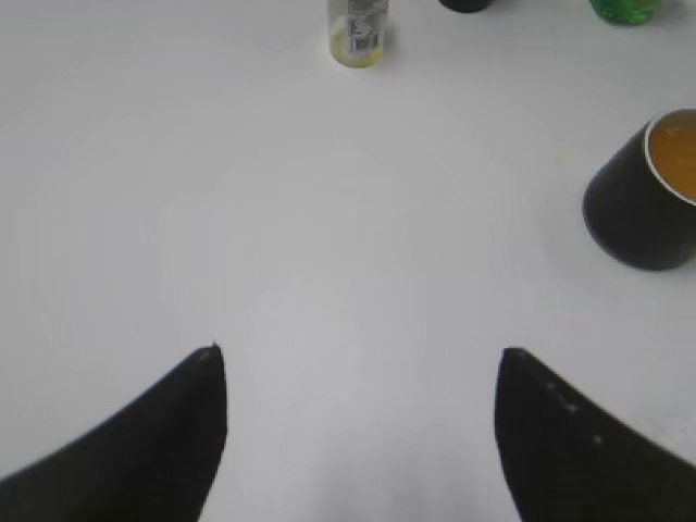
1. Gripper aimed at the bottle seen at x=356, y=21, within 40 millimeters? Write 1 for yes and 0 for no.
0
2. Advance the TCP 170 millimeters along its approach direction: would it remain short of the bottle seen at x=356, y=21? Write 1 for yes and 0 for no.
1
